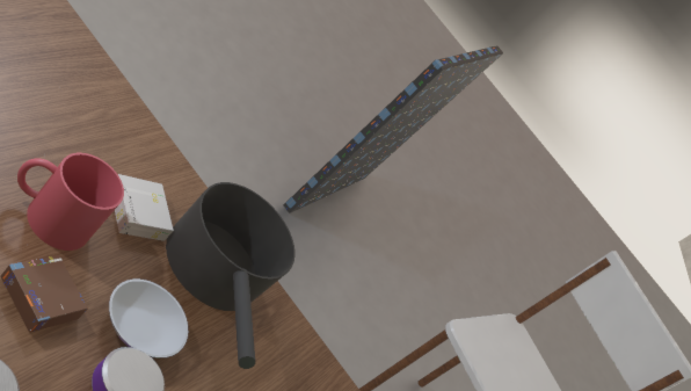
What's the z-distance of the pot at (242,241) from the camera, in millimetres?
1301mm
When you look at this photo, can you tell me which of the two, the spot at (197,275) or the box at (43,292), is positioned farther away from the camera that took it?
the spot at (197,275)
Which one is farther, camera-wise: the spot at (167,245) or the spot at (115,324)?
the spot at (167,245)
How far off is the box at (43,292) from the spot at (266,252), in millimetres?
397mm
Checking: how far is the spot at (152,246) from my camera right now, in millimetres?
1173mm
